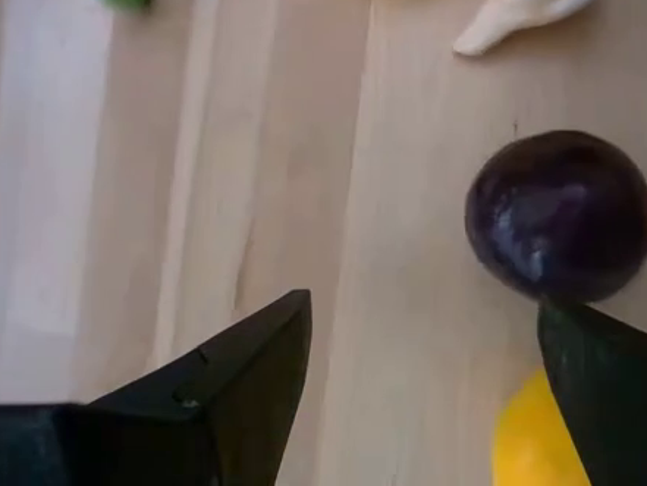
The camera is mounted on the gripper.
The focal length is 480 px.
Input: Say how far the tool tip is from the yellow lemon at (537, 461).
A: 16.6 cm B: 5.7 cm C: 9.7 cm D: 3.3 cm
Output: C
